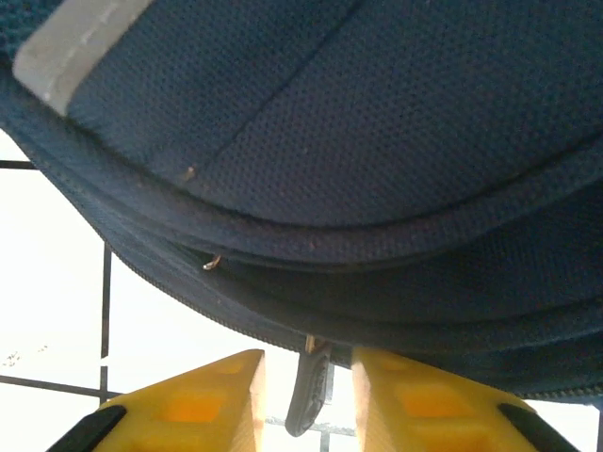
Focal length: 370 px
Input: Can you tell how far the spot at pixel [539, 402] is from the camera?
Output: About 5.3 in.
Input: Can you tell if the spot at pixel [378, 347] is closer to the camera than the spot at pixel [134, 315]? (Y/N)
Output: Y
Input: Please determine whether the spot at pixel [138, 411] is closer to the camera than the spot at pixel [86, 307]. (Y/N)
Output: Y
Input: Would you say the spot at pixel [34, 298] is behind the spot at pixel [172, 404], depth-wise, from the camera's view? (Y/N)
Output: Y
Input: What's the length of the vector from the spot at pixel [378, 347] to the spot at pixel [134, 315]?
Output: Best guess: 4.6 in.
